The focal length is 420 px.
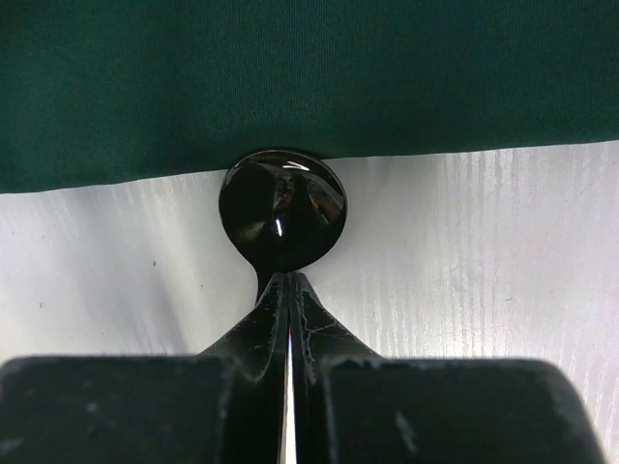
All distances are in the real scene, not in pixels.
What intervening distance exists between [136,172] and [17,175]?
0.05m

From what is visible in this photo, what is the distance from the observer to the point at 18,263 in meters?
0.18

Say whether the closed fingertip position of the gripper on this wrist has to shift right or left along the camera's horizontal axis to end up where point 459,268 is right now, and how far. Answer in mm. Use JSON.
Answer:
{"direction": "right", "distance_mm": 56}

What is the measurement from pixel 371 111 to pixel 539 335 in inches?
3.82

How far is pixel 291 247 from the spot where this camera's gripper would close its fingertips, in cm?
2.1

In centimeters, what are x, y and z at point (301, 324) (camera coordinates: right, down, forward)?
(-0.2, 2.1, 9.5)

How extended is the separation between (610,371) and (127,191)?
17.9 centimetres

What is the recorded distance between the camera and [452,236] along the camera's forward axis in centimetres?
13.3

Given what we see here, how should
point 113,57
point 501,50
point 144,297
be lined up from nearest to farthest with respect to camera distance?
point 501,50 < point 113,57 < point 144,297

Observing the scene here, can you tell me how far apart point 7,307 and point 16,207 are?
6.0 cm

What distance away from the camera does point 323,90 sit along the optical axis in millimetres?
108

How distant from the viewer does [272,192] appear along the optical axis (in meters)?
0.12

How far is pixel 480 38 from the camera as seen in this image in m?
0.10

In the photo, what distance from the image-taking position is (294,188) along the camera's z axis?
12.2 centimetres

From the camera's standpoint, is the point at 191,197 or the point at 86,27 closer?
the point at 86,27

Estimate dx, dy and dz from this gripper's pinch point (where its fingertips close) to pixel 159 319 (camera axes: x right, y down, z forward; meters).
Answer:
(-0.057, 0.020, 0.026)

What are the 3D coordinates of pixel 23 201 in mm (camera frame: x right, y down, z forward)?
(-113, -12, 160)

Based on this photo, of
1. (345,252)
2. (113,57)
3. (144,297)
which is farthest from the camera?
(144,297)

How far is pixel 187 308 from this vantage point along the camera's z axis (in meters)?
0.17

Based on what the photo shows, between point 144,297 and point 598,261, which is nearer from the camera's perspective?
point 598,261

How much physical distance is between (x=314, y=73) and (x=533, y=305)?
10.2 centimetres

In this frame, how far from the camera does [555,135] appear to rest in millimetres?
100

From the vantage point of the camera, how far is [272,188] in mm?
123

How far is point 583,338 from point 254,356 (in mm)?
120

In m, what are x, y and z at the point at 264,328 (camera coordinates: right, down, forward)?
(-0.010, 0.021, 0.093)

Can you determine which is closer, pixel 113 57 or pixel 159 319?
pixel 113 57

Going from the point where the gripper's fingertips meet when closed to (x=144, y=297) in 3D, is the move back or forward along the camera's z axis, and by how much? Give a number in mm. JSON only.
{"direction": "forward", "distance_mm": 22}
